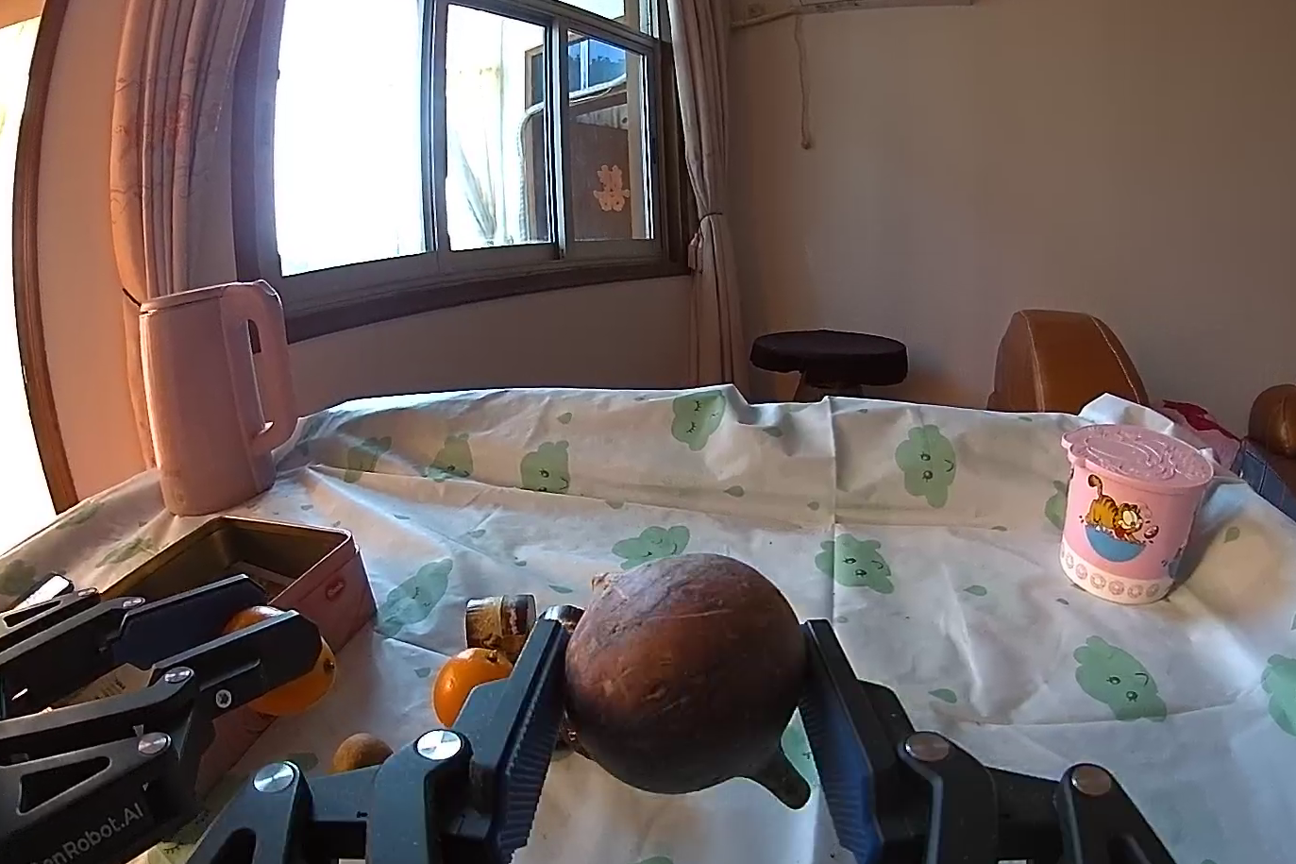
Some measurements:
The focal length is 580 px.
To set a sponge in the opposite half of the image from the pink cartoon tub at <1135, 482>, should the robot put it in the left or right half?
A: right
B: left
B
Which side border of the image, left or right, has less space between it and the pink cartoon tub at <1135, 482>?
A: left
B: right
B
